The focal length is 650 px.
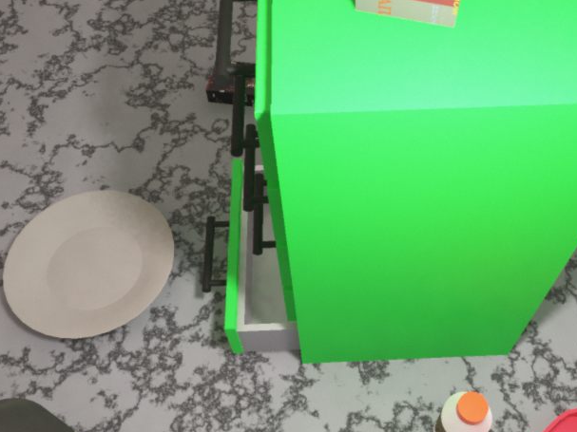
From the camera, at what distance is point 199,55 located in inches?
42.21

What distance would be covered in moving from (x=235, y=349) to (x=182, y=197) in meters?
0.25

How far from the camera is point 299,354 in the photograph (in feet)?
2.57

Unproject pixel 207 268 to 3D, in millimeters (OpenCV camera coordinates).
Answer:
(-98, 64, 796)

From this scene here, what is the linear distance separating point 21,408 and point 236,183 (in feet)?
1.28

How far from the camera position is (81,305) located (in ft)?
2.74

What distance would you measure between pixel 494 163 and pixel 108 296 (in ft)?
1.84

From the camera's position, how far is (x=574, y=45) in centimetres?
42.0

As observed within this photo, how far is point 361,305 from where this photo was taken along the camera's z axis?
639 millimetres

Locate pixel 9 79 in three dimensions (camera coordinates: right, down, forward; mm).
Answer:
(-444, -218, 1066)

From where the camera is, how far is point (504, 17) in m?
0.44

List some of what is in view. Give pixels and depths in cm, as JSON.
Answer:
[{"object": "bottle", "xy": [462, 423], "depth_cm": 63.6}, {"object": "plate", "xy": [88, 264], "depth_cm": 86.7}]

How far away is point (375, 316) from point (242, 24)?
64.0 centimetres

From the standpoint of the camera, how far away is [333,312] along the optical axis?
2.144ft

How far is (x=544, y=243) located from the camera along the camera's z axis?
539mm

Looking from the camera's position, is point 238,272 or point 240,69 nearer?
point 240,69
